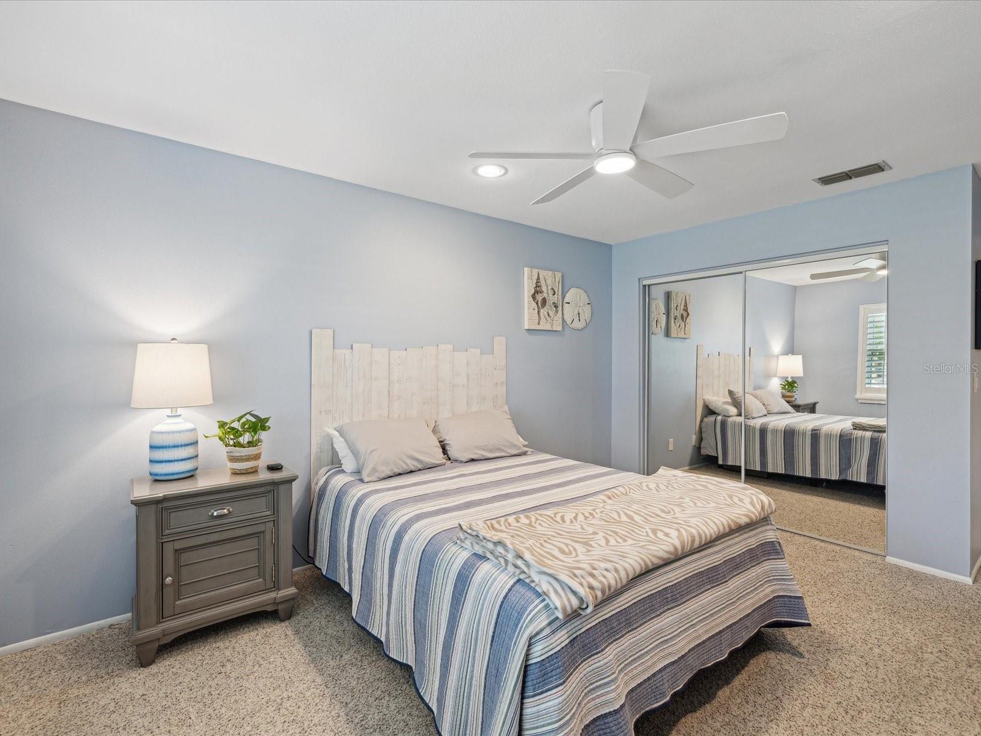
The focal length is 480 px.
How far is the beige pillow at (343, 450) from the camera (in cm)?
285.0
